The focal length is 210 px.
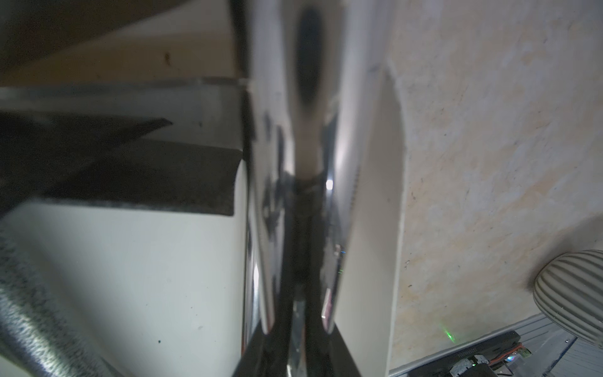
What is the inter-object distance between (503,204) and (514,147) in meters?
0.06

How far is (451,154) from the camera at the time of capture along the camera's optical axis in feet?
0.54

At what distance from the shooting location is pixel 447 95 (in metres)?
0.14

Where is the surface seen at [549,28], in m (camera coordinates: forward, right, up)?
(0.137, 0.163, 0.102)

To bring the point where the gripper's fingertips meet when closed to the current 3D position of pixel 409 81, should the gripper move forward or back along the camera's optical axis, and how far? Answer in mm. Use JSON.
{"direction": "forward", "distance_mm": 37}

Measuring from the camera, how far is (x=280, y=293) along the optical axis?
0.271 ft

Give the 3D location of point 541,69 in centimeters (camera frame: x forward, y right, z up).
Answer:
(14.9, 17.2, 8.4)

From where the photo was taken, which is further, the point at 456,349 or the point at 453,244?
the point at 456,349

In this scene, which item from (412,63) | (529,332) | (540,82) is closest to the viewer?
(412,63)

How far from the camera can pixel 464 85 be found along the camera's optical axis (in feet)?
0.46

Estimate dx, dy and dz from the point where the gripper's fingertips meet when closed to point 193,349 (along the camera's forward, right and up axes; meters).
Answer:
(0.085, -0.089, -0.071)

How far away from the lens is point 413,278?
0.23m

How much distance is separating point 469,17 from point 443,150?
0.249ft

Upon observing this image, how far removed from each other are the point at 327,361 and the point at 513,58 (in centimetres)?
20.4

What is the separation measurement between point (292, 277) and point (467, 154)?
0.563 feet

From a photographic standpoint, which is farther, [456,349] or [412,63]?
[456,349]

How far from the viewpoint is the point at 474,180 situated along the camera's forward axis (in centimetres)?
18.2

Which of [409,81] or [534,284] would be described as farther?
[534,284]

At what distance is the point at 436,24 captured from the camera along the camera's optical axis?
12.1 cm

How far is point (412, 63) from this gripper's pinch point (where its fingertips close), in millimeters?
147

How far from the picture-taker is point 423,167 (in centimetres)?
16.4

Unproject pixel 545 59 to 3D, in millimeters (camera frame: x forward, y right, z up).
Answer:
(146, 172, 89)

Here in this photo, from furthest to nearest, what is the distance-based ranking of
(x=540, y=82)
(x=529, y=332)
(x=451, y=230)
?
(x=529, y=332), (x=451, y=230), (x=540, y=82)

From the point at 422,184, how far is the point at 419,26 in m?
0.10

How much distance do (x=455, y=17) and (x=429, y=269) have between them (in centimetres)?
20.4

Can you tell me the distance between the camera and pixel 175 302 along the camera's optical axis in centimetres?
15.1

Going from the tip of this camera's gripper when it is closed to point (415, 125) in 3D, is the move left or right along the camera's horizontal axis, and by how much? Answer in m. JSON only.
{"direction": "right", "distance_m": 0.081}
